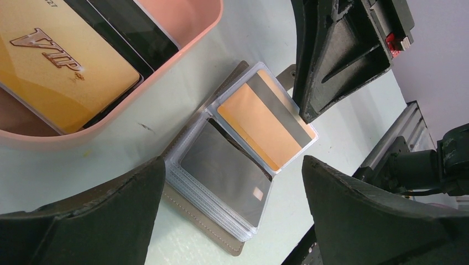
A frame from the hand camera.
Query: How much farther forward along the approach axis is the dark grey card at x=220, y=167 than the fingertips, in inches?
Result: 0.7 inches
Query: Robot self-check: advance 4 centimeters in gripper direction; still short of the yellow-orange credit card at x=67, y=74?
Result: no
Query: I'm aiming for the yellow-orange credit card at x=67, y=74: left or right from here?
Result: left
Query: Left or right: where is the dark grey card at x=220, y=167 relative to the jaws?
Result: left
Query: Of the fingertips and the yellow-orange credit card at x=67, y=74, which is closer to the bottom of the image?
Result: the fingertips
